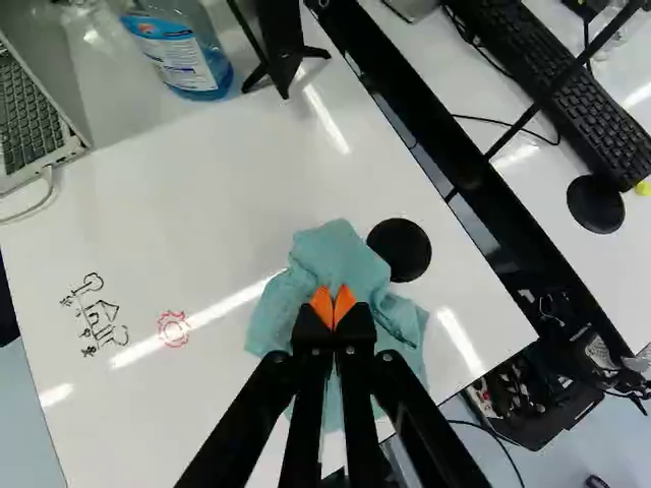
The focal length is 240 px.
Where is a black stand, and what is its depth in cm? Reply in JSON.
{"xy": [281, 45], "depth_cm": 28.8}
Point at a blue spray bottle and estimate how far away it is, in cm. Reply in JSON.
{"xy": [183, 52], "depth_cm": 30.6}
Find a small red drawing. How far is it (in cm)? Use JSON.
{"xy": [174, 329], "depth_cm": 31.0}
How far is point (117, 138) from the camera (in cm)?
36.7
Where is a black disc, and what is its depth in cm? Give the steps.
Pixel: (399, 251)
Endpoints: (384, 219), (420, 275)
Apparent size = sqrt((420 - 384)^2 + (275 - 219)^2) = 67 px
Physical size: about 9.2 cm
Depth = focal length * physical size / apparent size = 240 * 9.2 / 67 = 33.0 cm
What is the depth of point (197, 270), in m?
0.326
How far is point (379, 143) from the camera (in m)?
0.369
